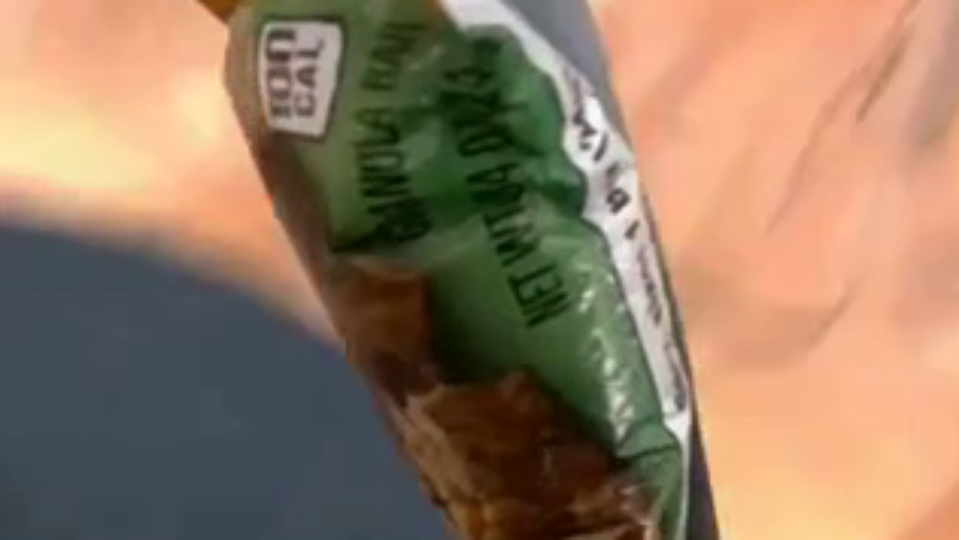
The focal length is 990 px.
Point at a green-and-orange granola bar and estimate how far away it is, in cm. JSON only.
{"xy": [487, 250], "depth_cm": 6.8}
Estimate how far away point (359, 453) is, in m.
0.270
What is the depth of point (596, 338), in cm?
7.0
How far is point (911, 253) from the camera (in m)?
0.395
